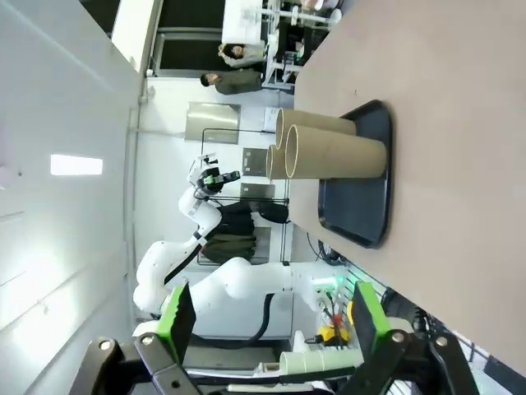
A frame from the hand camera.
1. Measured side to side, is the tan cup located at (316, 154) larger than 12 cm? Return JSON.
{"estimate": false}
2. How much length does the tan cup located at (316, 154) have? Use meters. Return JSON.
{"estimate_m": 0.173}
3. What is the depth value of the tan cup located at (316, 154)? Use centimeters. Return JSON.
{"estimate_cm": 43.5}
